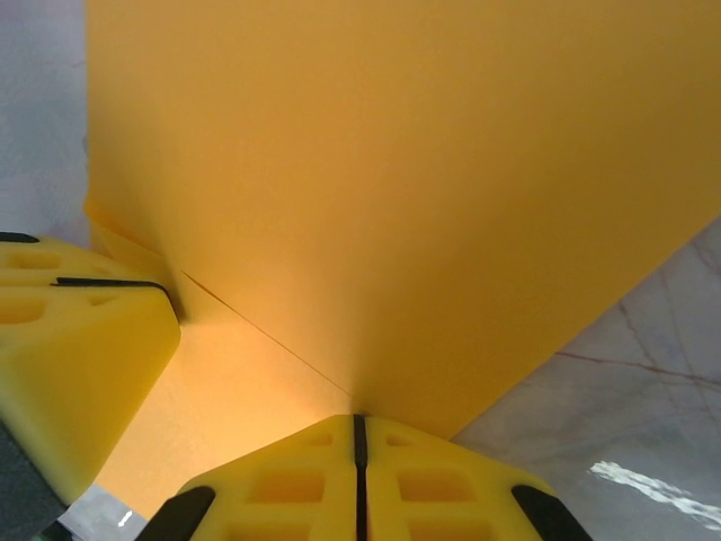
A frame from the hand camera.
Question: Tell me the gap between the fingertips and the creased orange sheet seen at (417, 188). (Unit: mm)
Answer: 56mm

